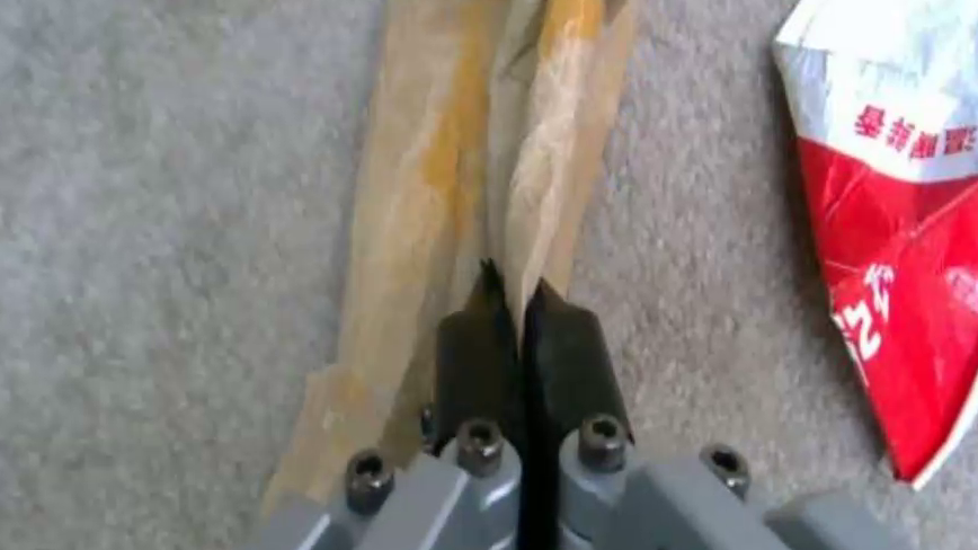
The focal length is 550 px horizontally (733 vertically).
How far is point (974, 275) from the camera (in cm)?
16.8
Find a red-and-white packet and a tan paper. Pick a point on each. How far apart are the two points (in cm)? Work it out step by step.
Red-and-white packet: pixel (885, 50), depth ≈ 16.8 cm
Tan paper: pixel (506, 58), depth ≈ 13.2 cm
Gap in the image plane ≈ 12.2 cm
Depth gap = 16.8 - 13.2 = 3.6 cm
Total distance = √(gap in the image plane² + depth gap²) = √(12.2² + 3.6²) = 12.7 cm
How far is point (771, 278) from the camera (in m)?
0.175
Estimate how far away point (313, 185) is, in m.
0.147
